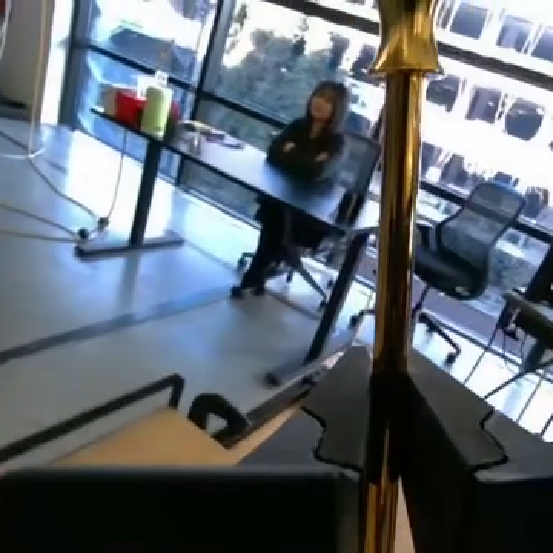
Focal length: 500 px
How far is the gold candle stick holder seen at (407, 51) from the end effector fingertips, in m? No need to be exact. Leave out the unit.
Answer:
0.06
